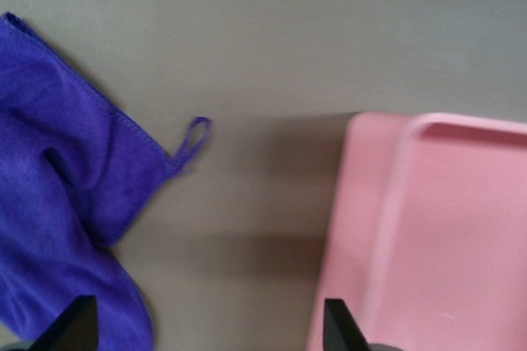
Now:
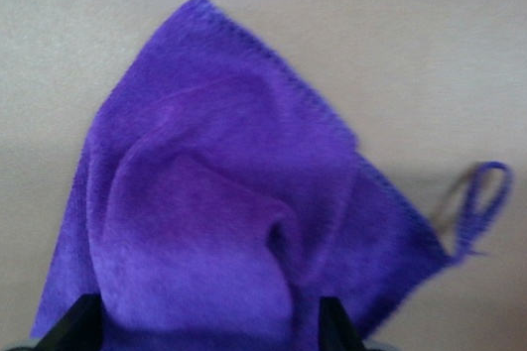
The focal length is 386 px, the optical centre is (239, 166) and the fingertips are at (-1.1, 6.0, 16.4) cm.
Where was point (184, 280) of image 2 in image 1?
out of view
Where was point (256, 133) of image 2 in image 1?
[54, 98]
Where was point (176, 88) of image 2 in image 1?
[0, 70]
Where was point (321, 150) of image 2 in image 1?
[87, 109]
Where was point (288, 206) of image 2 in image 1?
[58, 140]
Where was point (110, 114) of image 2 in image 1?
out of view
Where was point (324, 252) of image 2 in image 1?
[98, 169]
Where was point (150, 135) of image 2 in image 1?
out of view
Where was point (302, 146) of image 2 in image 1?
[78, 106]
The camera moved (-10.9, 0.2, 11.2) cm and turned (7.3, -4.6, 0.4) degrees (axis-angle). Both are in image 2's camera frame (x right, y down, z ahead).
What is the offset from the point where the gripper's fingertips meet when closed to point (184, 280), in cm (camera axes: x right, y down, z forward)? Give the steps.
Match in image 1: out of view, so can't triangulate
Estimated depth ~ 13.0 cm
Right of the camera = (x - centre x) * depth / focal length = (184 - 239) * 13.0 / 386 = -1.9 cm
Down from the camera = (y - centre y) * depth / focal length = (280 - 166) * 13.0 / 386 = 3.8 cm
From the fingertips = (right, down, depth) - fingertips = (-1.9, 3.8, 13.0) - (-1.1, 6.0, 16.4) = (-0.8, -2.2, -3.4) cm
Is that point where the fingertips would close? no
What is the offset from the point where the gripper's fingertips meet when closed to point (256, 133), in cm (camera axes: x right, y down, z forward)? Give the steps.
Match in image 1: (54, 98)
Lens distortion: small
Corrected for the turn = (54, 98) rotated by (-7.3, 4.6, -0.4) degrees = (93, 150)
Parallax in x = 93 - 256 = -163 px
Pixels from centre = 93 - 239 = -146 px
Depth = (focal length * move right - pixels from centre * move ahead) / parallax = (386 * (-10.9) - (-146) * 11.2) / (-163) = (-4207.4 - (-1635.2)) / (-163) = -2572.2 / (-163) = 15.8 cm
Right of the camera = (x - centre x) * depth / focal length = (256 - 239) * 15.8 / 386 = 0.7 cm
Down from the camera = (y - centre y) * depth / focal length = (133 - 166) * 15.8 / 386 = -1.4 cm
From the fingertips = (right, down, depth) - fingertips = (0.7, -1.4, 15.8) - (-1.1, 6.0, 16.4) = (1.8, -7.4, -0.6) cm
Is that point where the fingertips would close? no
